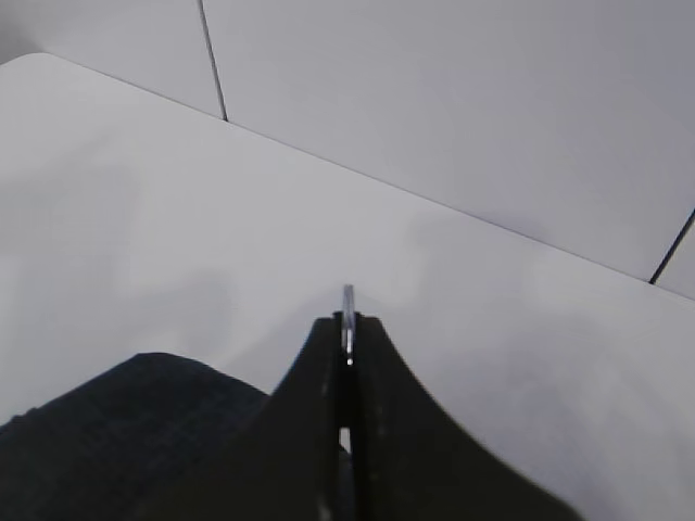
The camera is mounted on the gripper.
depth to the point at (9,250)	414 mm
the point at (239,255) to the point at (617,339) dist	271 mm
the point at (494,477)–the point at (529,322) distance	315 mm
